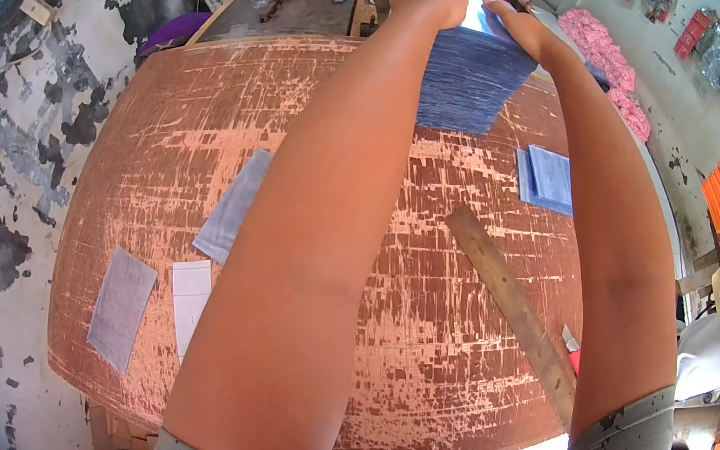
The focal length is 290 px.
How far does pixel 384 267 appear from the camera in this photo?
35.3 centimetres

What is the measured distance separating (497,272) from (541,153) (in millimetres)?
244

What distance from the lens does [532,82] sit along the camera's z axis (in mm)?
538

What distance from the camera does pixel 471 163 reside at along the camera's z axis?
424 mm

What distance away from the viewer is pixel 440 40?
285 mm

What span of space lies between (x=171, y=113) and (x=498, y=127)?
2.020 feet

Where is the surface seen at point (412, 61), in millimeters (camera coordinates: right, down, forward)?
(36, -118, 180)

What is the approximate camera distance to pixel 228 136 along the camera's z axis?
1.354 feet

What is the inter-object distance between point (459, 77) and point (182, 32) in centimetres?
97.3

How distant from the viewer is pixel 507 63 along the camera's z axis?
0.981 feet

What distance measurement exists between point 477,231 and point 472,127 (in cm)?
18.5

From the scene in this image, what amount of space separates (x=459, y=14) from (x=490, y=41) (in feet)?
0.18

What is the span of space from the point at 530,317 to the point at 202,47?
2.796 ft

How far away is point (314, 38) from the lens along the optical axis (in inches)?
20.92

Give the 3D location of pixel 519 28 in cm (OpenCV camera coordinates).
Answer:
(19.2, -24.3, 24.9)

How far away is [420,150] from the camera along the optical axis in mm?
423

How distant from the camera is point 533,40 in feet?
0.80

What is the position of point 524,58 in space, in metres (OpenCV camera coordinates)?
(0.213, -0.221, 0.284)
